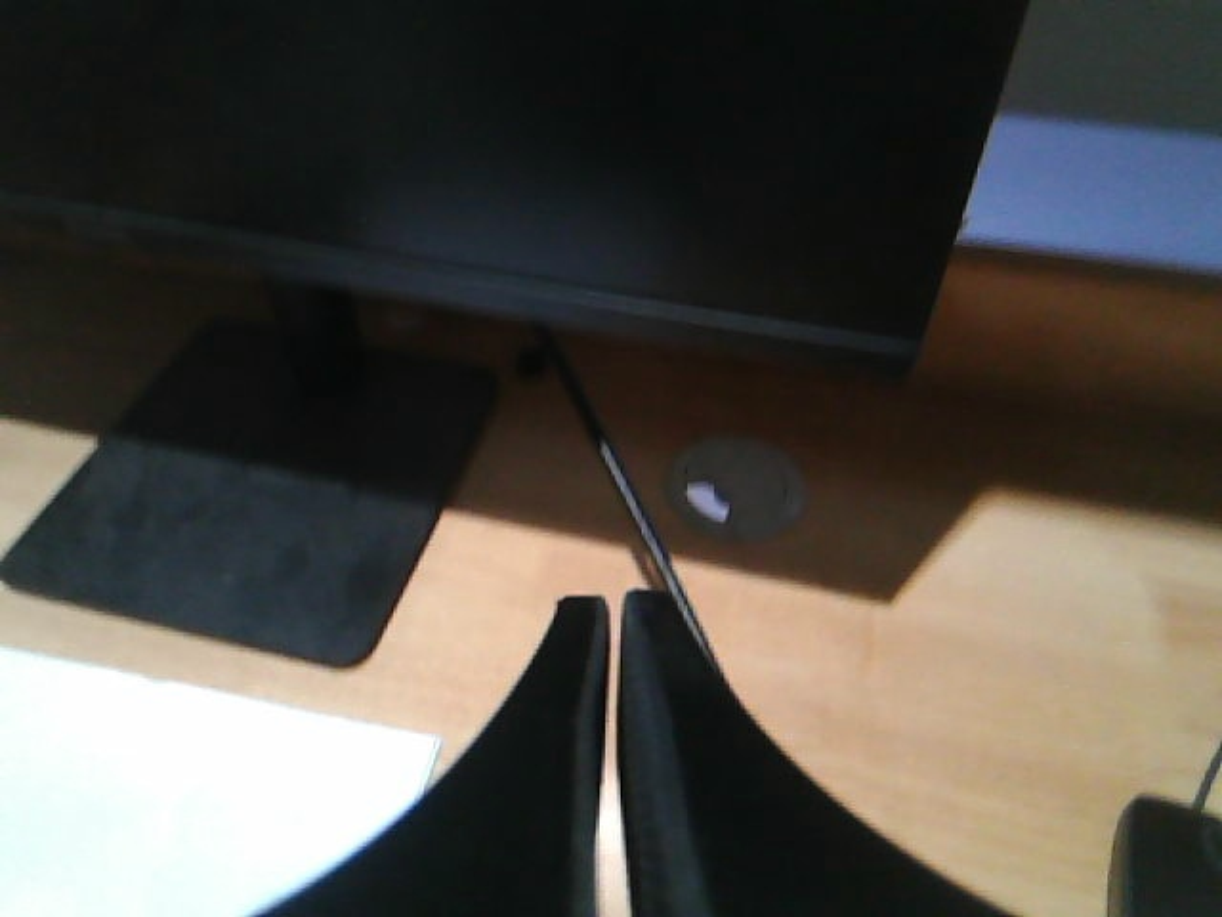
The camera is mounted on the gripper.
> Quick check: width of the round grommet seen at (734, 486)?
It's about 6.8 centimeters across.
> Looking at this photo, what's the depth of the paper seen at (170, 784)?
About 35.0 centimeters from the camera.
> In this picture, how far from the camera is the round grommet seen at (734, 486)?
Close to 46.6 centimeters.
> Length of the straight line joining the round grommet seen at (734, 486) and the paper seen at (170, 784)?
About 27.0 centimeters.
